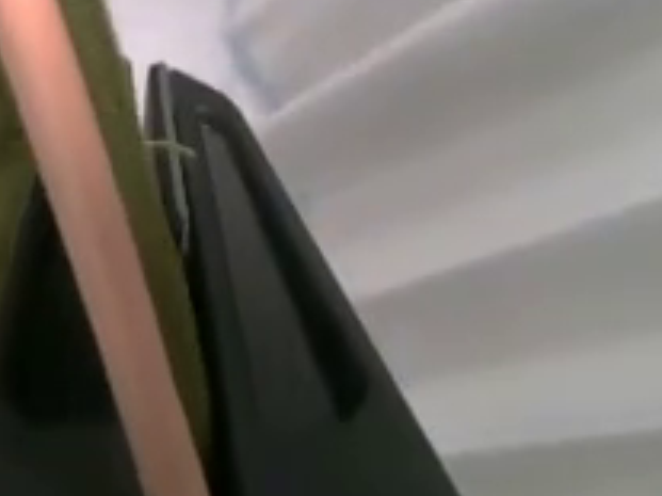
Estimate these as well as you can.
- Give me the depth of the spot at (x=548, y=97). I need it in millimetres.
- Measured from the camera, the spot at (x=548, y=97) is 1185 millimetres away.
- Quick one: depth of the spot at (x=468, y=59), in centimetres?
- The spot at (x=468, y=59) lies at roughly 120.7 centimetres from the camera.
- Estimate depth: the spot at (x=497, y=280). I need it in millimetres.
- The camera is separated from the spot at (x=497, y=280) by 1233 millimetres.
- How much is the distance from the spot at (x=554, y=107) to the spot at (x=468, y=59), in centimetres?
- The spot at (x=554, y=107) and the spot at (x=468, y=59) sit about 10.4 centimetres from each other.
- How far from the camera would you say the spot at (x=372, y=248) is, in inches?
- The distance between the lens and the spot at (x=372, y=248) is 54.2 inches.
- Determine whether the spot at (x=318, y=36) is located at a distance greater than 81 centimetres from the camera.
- Yes.
